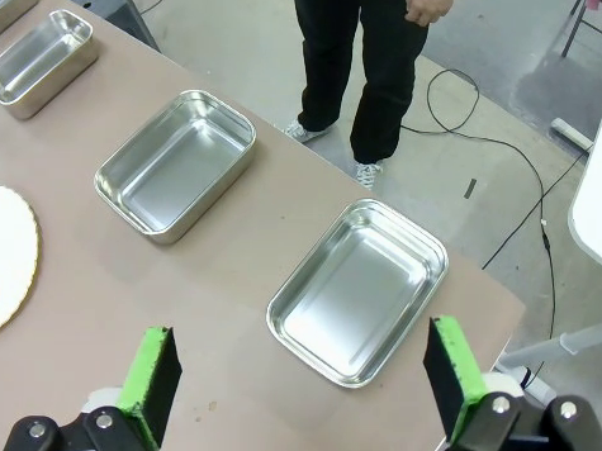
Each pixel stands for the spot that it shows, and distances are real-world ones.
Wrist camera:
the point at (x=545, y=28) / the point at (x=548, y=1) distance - 253 mm
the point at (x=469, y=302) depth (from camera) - 509 mm
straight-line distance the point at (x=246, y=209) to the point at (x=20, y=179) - 337 mm
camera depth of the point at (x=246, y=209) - 552 mm
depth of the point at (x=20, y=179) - 568 mm
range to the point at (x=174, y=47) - 1871 mm
